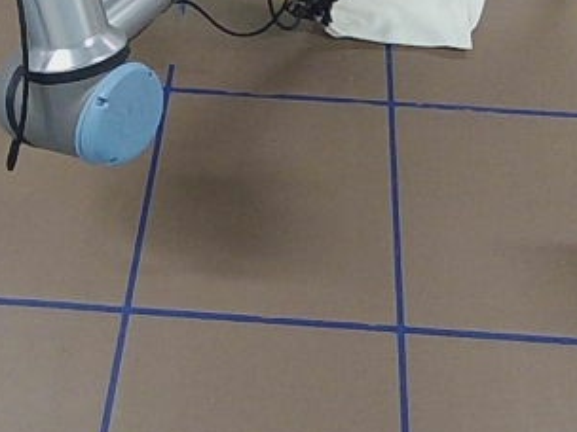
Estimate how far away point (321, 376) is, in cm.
97.2
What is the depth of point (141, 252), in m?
1.080
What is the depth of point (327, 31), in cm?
131.5
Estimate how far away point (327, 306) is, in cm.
103.1
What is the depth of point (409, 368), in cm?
98.0
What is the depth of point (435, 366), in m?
0.980
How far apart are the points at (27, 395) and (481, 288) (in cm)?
66.5
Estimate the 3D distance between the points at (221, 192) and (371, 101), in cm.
31.9
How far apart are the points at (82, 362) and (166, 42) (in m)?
0.593
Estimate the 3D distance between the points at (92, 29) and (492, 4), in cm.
92.2
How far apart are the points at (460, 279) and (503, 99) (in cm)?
36.4
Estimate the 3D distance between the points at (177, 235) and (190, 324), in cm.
14.3
